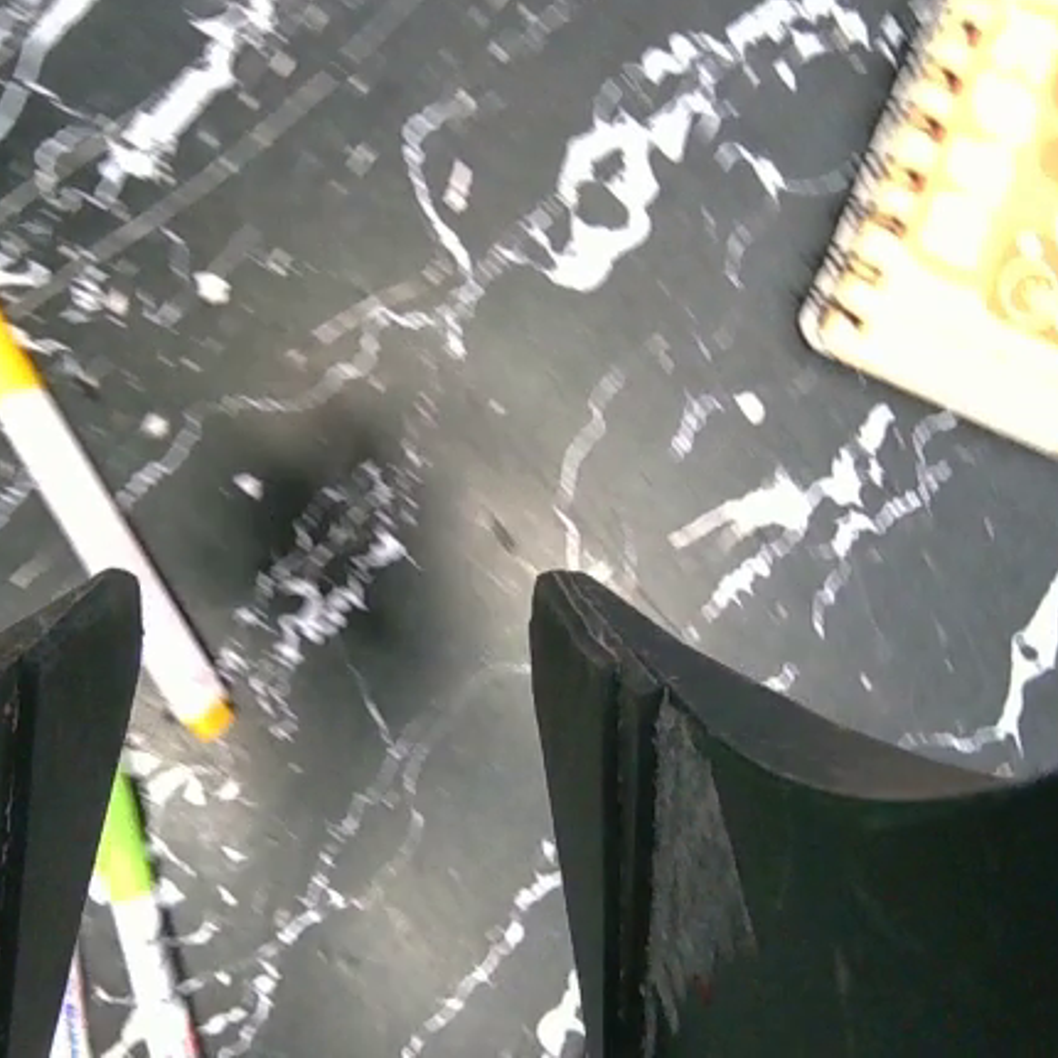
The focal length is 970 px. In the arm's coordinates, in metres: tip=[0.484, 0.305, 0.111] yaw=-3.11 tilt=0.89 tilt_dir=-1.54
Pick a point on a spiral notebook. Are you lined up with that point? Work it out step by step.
Spiral notebook: pixel (995, 281)
Where the gripper would land, going straight down: (343, 550)
Gap right in the picture ≈ 0.157 m
Gap up in the picture ≈ 0.065 m
Picture right, in the arm's axes = (cos(yaw), sin(yaw)) = (cos(-3.11), sin(-3.11)) = (-1.000, -0.032)
Picture up, in the arm's axes = (-sin(yaw), cos(yaw)) = (0.032, -1.000)
Move = gap right · picture right + gap up · picture up = 0.157 · (-1.000, -0.032) + 0.065 · (0.032, -1.000) = (-0.155, -0.070) m
Target = tip + move = (0.484, 0.305) + (-0.155, -0.070) = (0.329, 0.235) m
Length of the move = √((-0.155)² + (-0.070)²) = 0.170 m
Lined up (within 0.02 m)? 0.170 ≥ 0.02, so no
